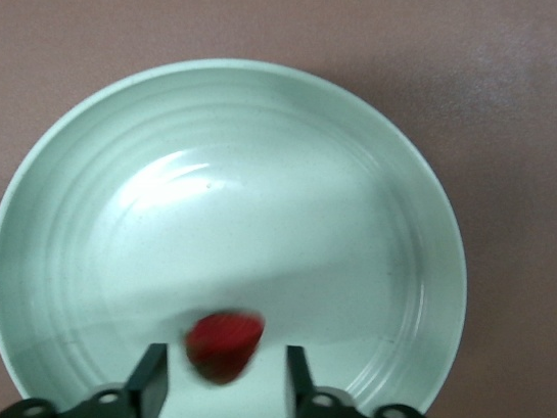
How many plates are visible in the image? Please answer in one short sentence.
One plate is visible.
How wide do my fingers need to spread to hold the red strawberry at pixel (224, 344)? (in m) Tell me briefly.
Roughly 0.030 metres.
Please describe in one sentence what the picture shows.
A red strawberry is seen near two black gripper fingers above a pale green plate on a brown surface.
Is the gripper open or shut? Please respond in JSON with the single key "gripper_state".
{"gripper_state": "open"}
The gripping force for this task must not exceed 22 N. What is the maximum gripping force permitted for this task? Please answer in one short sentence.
The maximum permitted gripping force is 22 N.
